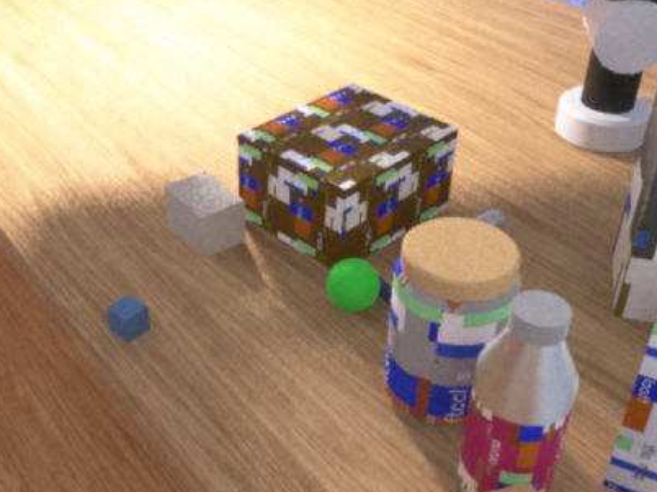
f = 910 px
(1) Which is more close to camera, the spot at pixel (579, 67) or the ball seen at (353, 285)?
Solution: the ball seen at (353, 285)
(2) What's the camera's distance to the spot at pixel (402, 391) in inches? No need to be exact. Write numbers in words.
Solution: twenty-three inches
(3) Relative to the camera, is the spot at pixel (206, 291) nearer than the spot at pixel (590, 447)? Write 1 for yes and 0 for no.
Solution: 0
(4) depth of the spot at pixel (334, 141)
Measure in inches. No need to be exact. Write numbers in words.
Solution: twenty-nine inches
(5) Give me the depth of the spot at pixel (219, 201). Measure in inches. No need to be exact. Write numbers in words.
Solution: twenty-nine inches
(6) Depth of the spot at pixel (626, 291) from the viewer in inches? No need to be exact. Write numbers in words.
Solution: twenty-seven inches
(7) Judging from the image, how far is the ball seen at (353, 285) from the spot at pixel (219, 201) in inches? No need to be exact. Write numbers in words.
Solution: six inches
